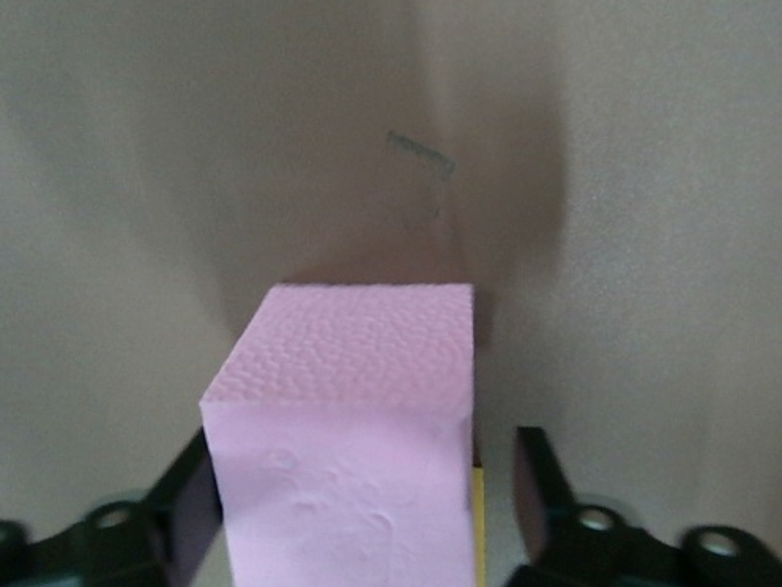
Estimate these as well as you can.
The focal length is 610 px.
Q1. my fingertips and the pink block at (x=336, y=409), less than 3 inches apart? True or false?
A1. true

